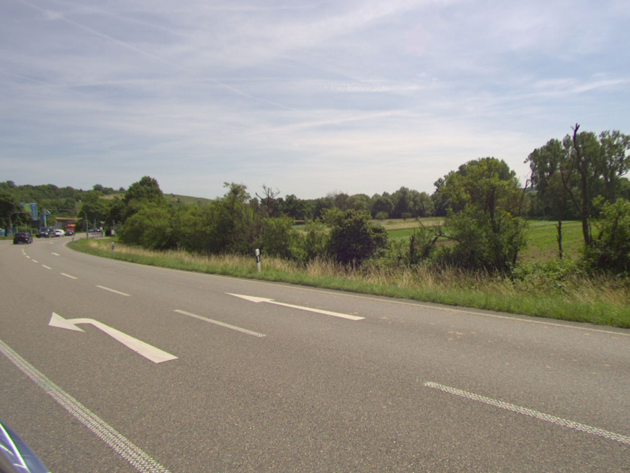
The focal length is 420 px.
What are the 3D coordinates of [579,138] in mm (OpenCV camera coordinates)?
(9392, -3366, 14306)

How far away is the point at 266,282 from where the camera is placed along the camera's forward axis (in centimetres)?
1368

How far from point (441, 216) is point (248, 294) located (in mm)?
9729

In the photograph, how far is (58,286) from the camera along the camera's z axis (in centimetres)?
1336

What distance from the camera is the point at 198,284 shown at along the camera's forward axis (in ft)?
43.4

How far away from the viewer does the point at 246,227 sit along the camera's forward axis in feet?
99.7

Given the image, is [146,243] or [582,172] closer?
[582,172]

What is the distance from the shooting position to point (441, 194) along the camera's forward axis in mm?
18286

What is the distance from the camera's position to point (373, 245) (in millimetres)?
21157

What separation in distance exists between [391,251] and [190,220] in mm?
20856

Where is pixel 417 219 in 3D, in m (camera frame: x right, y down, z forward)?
(4.25, -0.69, 17.24)

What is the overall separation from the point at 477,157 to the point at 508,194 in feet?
5.79

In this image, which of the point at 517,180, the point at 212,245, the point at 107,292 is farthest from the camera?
the point at 212,245

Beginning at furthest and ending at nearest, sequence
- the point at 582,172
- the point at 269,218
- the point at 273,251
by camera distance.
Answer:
the point at 269,218
the point at 273,251
the point at 582,172

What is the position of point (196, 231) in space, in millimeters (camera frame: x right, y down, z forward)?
(-9601, -443, 35027)

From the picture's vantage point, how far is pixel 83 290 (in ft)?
40.2

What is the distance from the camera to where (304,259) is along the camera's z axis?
77.8 ft

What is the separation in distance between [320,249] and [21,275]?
492 inches

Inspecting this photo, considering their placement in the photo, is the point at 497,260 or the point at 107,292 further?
the point at 497,260

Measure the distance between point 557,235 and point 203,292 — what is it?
1333 cm

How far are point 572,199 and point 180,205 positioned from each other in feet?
130

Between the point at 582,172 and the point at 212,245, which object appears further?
the point at 212,245

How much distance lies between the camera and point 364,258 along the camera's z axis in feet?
66.4
